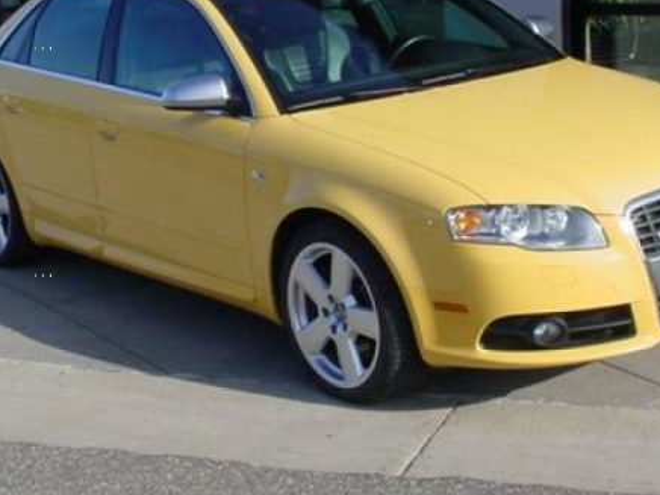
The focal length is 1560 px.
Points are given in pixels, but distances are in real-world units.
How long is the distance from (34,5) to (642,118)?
3.42 meters

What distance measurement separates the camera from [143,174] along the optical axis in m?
6.71

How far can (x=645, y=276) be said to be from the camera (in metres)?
5.41

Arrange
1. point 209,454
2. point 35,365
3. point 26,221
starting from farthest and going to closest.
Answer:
point 26,221 → point 35,365 → point 209,454

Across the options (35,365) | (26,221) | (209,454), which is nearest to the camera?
(209,454)

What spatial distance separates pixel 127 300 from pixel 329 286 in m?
1.94

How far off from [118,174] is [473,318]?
2.14 meters

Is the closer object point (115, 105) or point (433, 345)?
point (433, 345)

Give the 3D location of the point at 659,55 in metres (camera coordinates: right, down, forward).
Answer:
(2.11, -1.23, 9.96)

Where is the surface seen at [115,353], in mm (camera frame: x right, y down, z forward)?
(-915, 452, 6702)

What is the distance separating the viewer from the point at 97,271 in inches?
318

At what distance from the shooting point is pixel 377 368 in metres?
5.68

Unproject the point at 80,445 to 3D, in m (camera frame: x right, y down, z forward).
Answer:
(-0.89, 0.71, 5.63)

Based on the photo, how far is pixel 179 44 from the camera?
6.79 meters

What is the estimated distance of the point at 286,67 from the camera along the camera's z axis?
21.1 ft

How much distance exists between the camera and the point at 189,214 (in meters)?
6.47

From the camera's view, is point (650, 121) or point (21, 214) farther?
point (21, 214)

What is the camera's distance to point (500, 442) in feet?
17.8

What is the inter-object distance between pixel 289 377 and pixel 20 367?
3.84 ft

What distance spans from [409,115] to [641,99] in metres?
1.03

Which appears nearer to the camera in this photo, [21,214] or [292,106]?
[292,106]

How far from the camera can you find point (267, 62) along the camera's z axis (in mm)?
6406

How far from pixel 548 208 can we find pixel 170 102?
1701 millimetres
